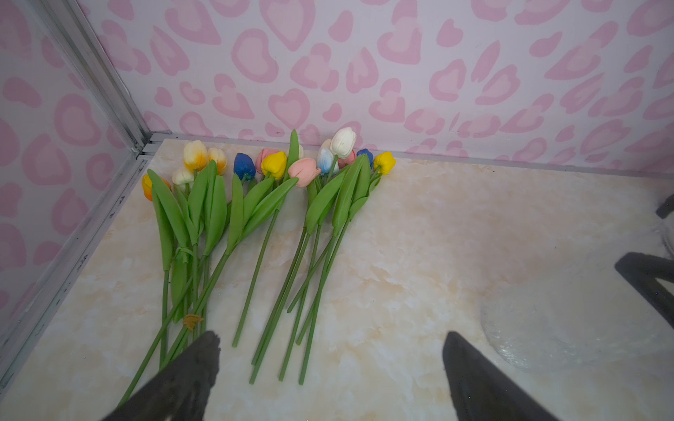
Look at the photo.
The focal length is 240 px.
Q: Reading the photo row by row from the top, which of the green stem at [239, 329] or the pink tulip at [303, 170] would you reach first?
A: the pink tulip
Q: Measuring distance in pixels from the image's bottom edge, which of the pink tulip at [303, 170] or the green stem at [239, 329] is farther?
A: the pink tulip
